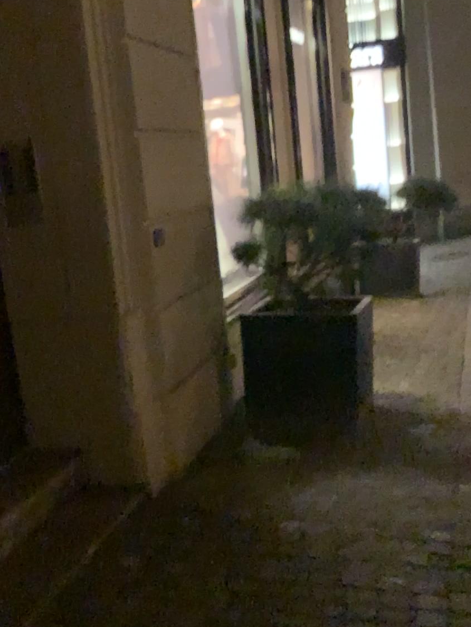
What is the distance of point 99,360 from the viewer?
12.2ft

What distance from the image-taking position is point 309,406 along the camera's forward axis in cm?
467

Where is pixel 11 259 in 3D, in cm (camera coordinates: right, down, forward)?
(-95, -23, 375)

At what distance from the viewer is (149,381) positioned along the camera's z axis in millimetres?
3832

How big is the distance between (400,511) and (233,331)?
1594 mm

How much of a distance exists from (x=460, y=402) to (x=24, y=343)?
233 centimetres

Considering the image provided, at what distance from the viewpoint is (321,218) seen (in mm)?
4763

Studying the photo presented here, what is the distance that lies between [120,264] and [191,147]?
114cm

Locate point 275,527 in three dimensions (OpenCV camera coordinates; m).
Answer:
(0.15, 0.79, 3.31)

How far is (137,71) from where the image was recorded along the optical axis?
3.92 meters

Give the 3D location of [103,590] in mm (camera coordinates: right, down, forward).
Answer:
(-422, 889, 2848)

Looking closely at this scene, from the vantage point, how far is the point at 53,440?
12.4 ft

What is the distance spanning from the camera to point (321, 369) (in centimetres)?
459

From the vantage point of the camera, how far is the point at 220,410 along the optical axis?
15.4 feet

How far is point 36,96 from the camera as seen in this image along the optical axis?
141 inches
